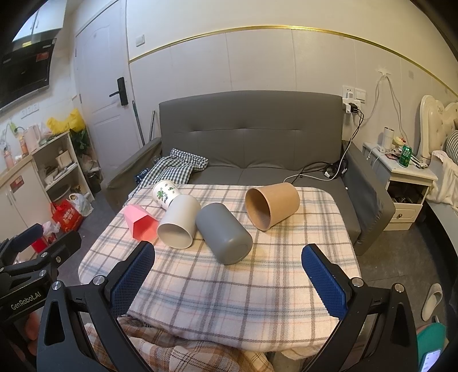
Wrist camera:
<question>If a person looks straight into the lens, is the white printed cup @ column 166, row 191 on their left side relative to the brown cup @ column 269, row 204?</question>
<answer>No.</answer>
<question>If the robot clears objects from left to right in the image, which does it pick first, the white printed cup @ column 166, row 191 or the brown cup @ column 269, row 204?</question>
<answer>The white printed cup.</answer>
